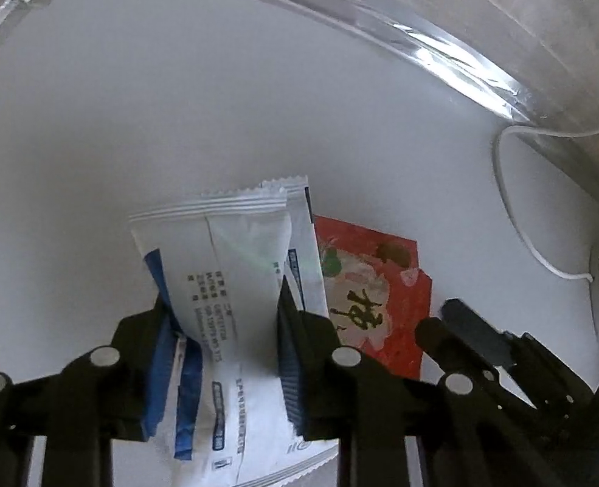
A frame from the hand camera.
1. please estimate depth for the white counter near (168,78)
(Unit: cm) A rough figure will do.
21cm
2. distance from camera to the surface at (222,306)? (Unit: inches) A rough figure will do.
4in
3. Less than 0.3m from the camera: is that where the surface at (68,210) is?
yes
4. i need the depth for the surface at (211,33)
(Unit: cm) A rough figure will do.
23cm
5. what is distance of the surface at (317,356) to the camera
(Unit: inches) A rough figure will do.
3in
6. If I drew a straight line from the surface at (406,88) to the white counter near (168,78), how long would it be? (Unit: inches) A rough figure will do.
8in
